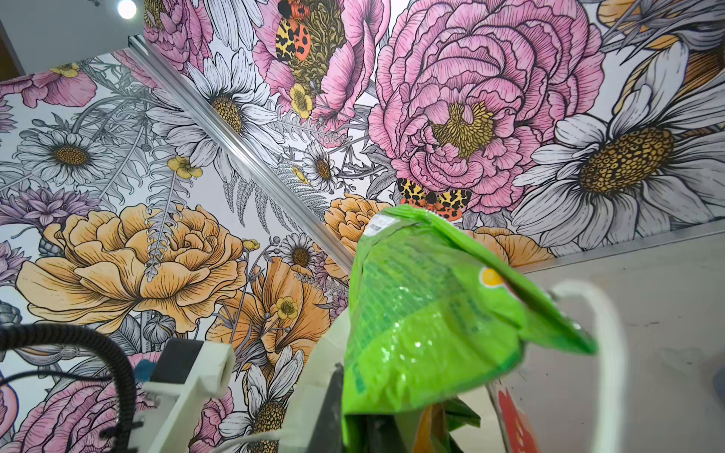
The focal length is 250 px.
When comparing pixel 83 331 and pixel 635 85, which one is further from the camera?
pixel 635 85

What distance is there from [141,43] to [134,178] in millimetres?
335

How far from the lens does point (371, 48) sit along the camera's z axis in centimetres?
43.0

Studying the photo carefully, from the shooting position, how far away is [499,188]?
0.476 metres

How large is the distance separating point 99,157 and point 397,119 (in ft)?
2.039

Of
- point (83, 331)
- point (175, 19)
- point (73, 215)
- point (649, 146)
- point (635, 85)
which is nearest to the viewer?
point (83, 331)

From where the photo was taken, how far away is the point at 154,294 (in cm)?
52.4

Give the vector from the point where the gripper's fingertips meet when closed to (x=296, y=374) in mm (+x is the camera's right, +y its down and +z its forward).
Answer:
(-149, 269, 553)

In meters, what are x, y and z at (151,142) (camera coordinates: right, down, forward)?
(-0.480, -0.217, 0.599)

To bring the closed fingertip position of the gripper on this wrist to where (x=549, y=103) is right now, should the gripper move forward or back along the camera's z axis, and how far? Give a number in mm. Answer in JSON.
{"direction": "forward", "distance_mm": 273}

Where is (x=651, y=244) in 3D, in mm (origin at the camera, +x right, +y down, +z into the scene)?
(467, 6, 400)

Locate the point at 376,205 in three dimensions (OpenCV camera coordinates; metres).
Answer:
(0.054, -0.080, 0.645)

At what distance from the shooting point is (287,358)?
645 millimetres

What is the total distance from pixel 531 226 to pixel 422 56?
0.355 metres

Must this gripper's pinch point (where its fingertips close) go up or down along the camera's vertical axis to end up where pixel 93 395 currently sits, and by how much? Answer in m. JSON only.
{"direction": "down", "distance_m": 0.198}

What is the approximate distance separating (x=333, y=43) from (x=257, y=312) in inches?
22.30

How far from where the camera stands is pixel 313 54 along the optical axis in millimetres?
480

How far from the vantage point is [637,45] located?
0.981ft

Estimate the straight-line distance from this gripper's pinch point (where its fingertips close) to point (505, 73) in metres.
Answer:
0.448

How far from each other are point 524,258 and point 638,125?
27.7cm

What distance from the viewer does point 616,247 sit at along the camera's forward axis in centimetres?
43.8

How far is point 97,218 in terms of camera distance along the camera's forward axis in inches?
19.86

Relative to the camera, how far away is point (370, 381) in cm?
6.9

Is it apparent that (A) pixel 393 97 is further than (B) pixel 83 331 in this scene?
Yes

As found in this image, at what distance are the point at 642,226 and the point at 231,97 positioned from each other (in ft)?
2.830

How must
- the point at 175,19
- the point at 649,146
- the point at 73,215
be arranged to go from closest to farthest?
the point at 649,146, the point at 73,215, the point at 175,19

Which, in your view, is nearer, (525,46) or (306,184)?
(525,46)
